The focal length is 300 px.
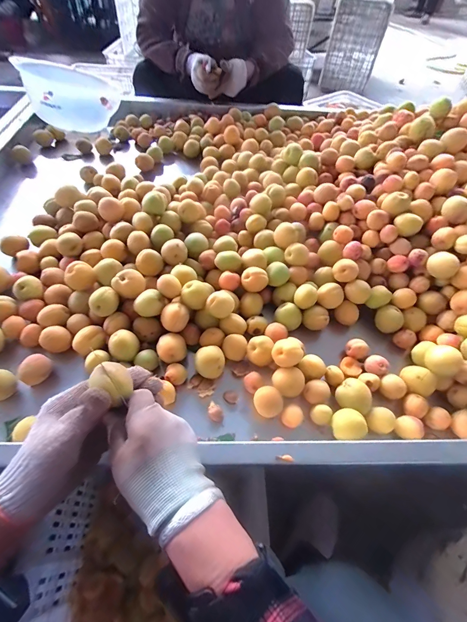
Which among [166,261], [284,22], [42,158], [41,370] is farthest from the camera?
[284,22]

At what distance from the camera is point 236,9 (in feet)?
3.20

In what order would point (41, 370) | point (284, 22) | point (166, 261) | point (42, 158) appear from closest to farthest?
point (41, 370) < point (166, 261) < point (42, 158) < point (284, 22)

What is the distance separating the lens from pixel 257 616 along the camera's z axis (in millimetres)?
216

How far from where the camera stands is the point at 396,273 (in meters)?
0.54

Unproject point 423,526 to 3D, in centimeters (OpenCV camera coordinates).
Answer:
(46.2, 52.4, 72.7)

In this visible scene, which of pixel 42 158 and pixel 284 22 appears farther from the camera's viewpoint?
pixel 284 22

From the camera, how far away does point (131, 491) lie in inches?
10.23

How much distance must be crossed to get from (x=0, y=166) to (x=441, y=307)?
1.08 metres

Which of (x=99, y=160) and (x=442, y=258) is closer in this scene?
(x=442, y=258)

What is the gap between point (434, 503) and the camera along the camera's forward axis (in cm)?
72.8

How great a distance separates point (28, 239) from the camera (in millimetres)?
591

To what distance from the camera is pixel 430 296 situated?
51.8cm

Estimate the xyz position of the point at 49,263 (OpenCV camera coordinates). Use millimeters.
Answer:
(-353, -90, 572)

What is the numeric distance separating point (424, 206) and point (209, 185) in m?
0.44

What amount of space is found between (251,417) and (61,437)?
256 mm

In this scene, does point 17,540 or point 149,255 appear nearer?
point 17,540

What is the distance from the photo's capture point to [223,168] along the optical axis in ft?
2.59

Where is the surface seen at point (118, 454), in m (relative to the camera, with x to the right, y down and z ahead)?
(-0.106, 0.132, 0.274)

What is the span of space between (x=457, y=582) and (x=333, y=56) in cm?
267.7

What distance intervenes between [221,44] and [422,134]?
80.7 centimetres

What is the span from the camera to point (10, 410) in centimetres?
43.4

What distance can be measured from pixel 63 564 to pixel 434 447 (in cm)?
63.3
